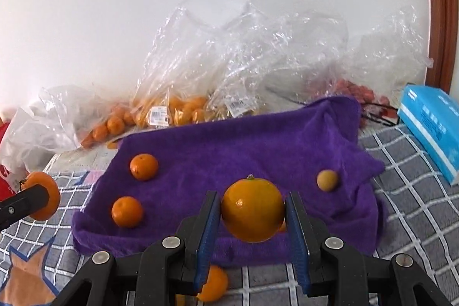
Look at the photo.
### If a visual-servo error is the blue tissue pack near <450, 135>'s pixel position minus the smooth yellow-orange fruit near <251, 205>'s, does the x part of that error point right or left?
right

### If the left half of the photo were blacked out, could you still see the blue tissue pack near <450, 135>?
yes

### In OpenGL-style texture coordinates with v = 0 at the bottom of the image, which has the greater v, the smooth yellow-orange fruit near <251, 205> or the blue tissue pack near <450, 135>?
the blue tissue pack

### If you read the image row by row starting at the bottom edge, which of the blue tissue pack near <450, 135> or the smooth yellow-orange fruit near <251, 205> comes up first?
the smooth yellow-orange fruit

### Would a camera move just long enough to touch the smooth yellow-orange fruit near <251, 205> be too short to touch the blue tissue pack near <450, 135>?
yes

